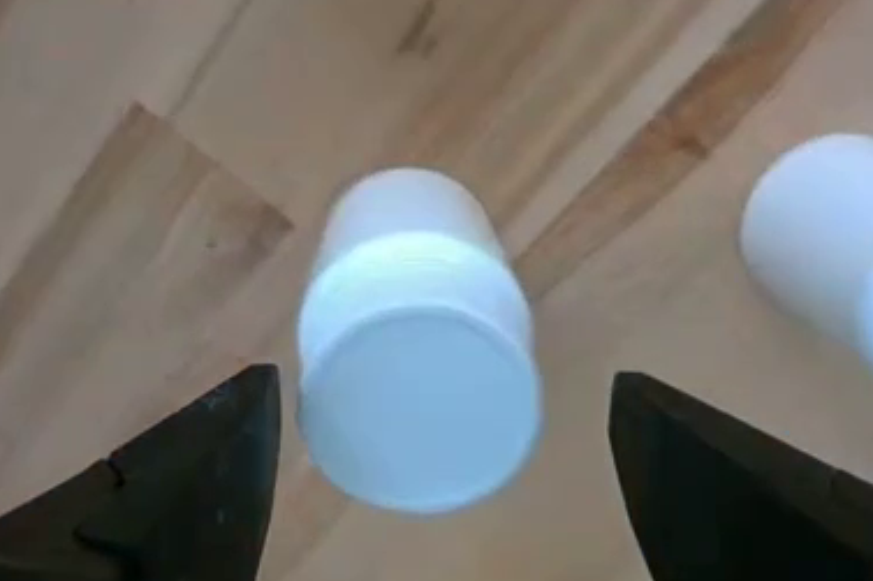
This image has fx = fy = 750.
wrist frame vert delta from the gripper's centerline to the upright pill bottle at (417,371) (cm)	up 1
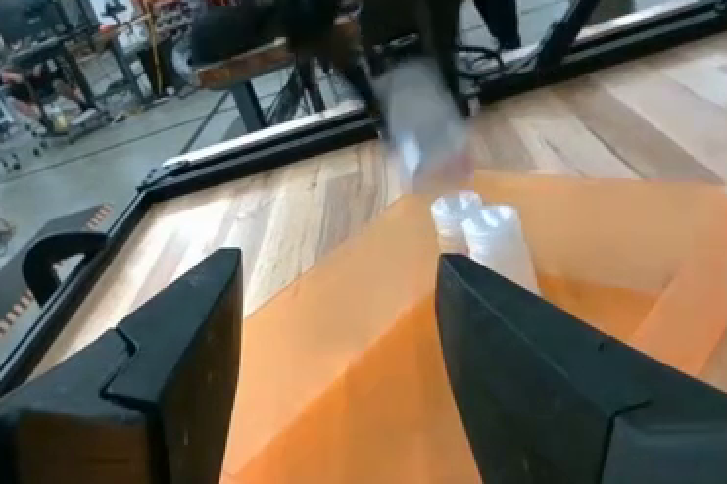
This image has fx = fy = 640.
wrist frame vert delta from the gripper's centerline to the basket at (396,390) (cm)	down 19
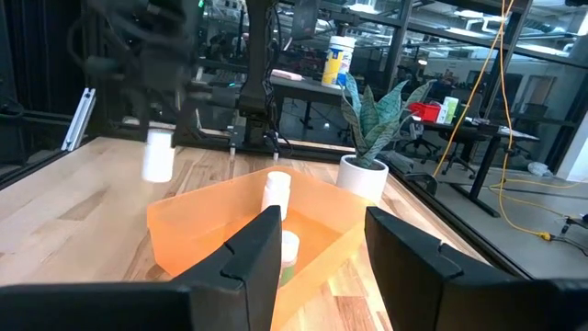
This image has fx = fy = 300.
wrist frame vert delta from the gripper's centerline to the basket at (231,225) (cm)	down 18
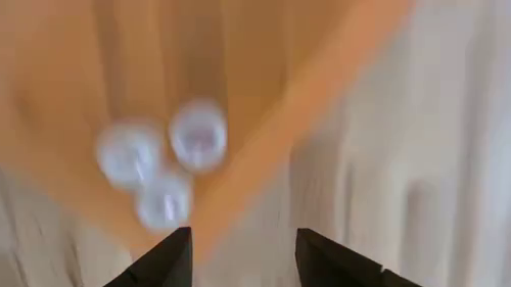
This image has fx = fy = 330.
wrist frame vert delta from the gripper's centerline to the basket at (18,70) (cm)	up 5
